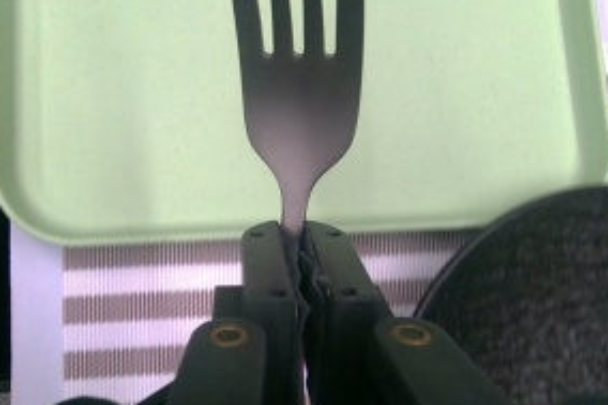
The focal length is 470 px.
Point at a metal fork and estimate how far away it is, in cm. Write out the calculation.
Location: (298, 86)
Edge pixels: (245, 108), (358, 108)
Size in the image = 358 - 245 = 113 px
Real size ≈ 2.6 cm
Distance = focal length * real size / size in the image = 470 * 2.6 / 113 = 10.8 cm
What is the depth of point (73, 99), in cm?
20.2
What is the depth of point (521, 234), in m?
0.191
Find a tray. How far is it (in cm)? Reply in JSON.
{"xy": [129, 166], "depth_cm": 20.1}
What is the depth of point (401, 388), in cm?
6.0
